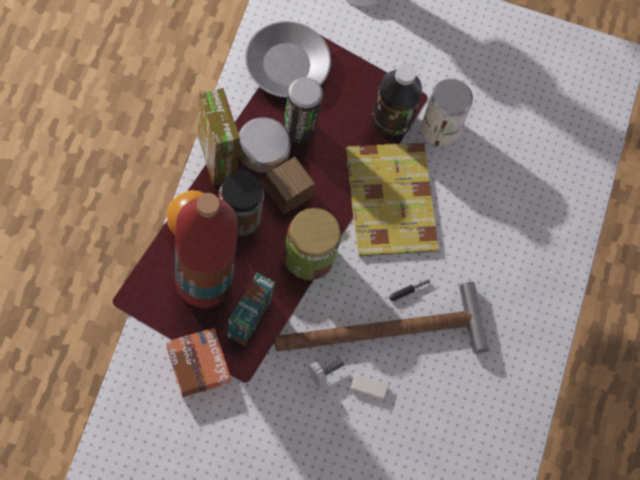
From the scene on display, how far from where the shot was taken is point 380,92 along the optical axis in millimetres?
2363

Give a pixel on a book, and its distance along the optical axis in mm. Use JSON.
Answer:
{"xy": [391, 199], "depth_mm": 2408}

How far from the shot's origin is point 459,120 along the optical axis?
2.374 meters

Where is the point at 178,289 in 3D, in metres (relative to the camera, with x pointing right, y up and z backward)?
(-0.218, -0.076, -2.316)

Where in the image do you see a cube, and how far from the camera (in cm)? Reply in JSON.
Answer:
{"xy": [289, 185], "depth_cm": 235.1}

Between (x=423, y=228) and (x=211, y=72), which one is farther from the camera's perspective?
(x=211, y=72)

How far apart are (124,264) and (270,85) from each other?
2.665 ft

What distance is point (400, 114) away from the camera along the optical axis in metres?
2.374

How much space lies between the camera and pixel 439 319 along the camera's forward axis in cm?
232.3

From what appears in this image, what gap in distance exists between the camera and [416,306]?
2356 millimetres

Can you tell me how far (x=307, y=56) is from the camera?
2495 mm

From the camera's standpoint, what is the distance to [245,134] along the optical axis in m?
2.398

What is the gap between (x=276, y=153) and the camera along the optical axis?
239.1 cm

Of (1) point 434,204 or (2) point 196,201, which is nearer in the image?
(2) point 196,201

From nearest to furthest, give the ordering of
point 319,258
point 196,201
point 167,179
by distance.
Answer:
point 196,201
point 319,258
point 167,179

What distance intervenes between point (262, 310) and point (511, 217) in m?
0.443

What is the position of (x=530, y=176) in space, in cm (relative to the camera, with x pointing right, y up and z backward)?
(34.4, 10.4, -245.6)

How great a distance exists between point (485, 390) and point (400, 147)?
42.2 cm

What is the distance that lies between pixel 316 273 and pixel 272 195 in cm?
15.5
